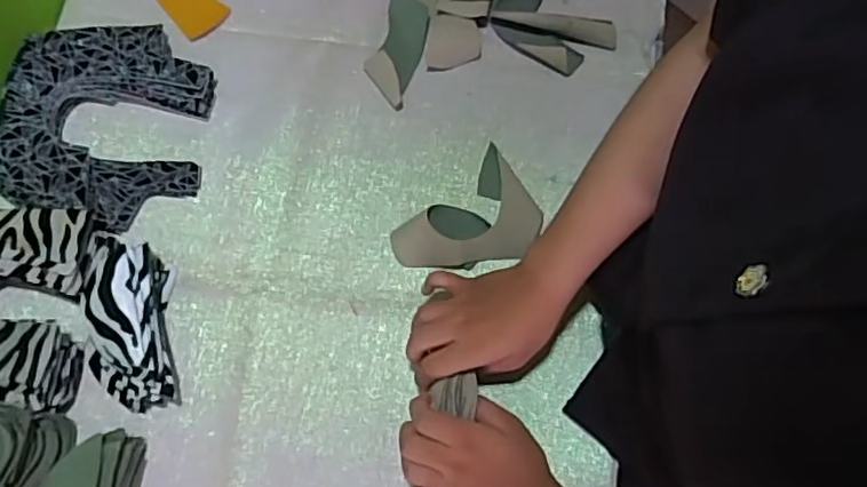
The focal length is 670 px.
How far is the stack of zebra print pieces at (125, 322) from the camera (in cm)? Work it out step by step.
Opposite edges: (123, 241), (136, 412)
Real size: about 14.7 cm
Size in pixels = sqrt((136 - 123)^2 + (412 - 241)^2) = 171 px
Depth = focal length * real size / size in pixels = 670 * 14.7 / 171 = 57.6 cm
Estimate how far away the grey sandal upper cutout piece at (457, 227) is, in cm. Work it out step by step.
Opposite edges: (401, 265), (511, 166)
Real size: about 13.2 cm
Size in pixels = sqrt((511 - 401)^2 + (265 - 166)^2) = 148 px
Depth = focal length * real size / size in pixels = 670 * 13.2 / 148 = 59.8 cm
